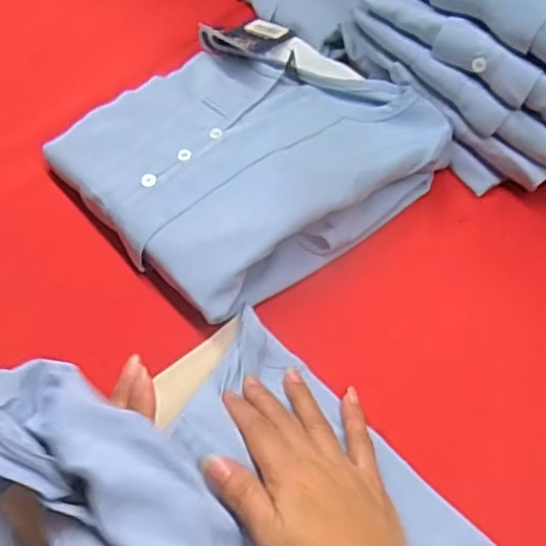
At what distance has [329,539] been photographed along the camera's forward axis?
0.343 metres

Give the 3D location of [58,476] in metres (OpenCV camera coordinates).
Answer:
(-0.109, 0.104, 0.336)

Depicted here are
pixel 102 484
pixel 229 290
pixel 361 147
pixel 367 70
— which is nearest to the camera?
pixel 102 484

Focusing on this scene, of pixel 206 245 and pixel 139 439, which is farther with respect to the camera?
pixel 206 245

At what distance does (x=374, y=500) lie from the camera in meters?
0.376

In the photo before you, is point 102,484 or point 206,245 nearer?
point 102,484

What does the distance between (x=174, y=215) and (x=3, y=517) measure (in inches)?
8.98

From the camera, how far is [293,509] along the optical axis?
1.156 feet

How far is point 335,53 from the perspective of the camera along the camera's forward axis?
0.639 meters

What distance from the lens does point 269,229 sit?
18.83 inches

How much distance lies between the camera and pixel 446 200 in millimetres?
557

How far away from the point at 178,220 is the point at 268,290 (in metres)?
0.082

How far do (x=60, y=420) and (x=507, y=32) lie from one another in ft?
1.294

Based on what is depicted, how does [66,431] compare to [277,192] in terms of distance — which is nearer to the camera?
[66,431]

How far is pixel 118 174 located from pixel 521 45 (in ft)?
0.996

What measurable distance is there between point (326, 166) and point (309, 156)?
1.7cm

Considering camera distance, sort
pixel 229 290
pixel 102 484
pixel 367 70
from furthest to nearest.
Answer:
pixel 367 70 > pixel 229 290 > pixel 102 484

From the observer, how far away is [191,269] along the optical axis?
466mm

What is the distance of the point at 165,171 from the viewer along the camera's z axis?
1.671 ft

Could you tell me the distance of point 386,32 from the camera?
0.545 metres

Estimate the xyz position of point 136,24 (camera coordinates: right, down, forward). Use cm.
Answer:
(-13.9, -25.3, 68.9)

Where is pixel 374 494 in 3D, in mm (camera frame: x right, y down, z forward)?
(58, 126, 381)

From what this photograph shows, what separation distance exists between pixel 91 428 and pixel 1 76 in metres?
0.436
